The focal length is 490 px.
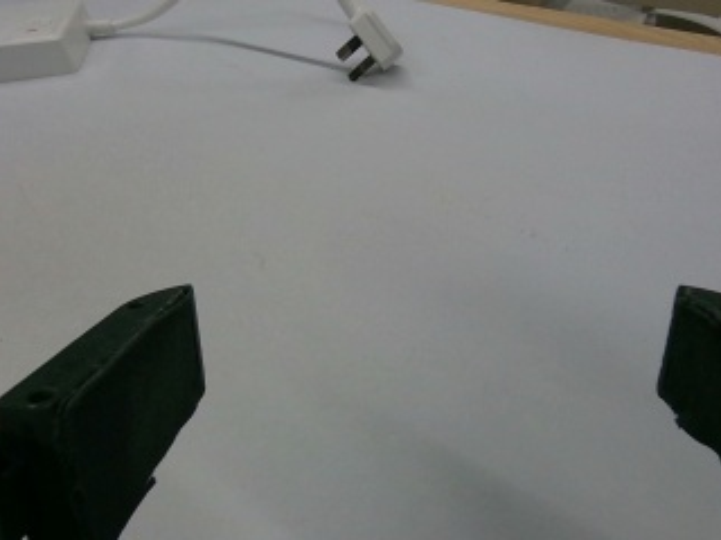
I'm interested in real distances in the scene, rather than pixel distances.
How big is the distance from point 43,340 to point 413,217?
0.506 feet

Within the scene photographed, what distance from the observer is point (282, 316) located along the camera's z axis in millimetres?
187

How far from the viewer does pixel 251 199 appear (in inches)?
9.43

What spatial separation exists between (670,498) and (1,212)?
0.980 feet

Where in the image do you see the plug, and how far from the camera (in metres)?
(372, 48), 0.300 metres

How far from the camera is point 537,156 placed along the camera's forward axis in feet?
0.815

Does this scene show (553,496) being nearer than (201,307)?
Yes

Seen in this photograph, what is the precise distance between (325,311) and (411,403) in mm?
50

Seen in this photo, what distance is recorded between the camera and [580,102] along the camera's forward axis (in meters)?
0.284

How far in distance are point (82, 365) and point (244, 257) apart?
0.145m

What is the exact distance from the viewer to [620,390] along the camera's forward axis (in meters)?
0.154

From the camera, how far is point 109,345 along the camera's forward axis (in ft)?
0.236

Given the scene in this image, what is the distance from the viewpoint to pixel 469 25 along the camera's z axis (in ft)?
1.231

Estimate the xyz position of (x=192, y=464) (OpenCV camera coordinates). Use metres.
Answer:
(-0.050, 0.059, 0.149)

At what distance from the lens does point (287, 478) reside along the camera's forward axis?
144mm

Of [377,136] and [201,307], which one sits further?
[377,136]

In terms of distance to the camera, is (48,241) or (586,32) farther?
(586,32)

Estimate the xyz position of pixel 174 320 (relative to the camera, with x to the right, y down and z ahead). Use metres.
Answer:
(-0.031, 0.009, 0.084)
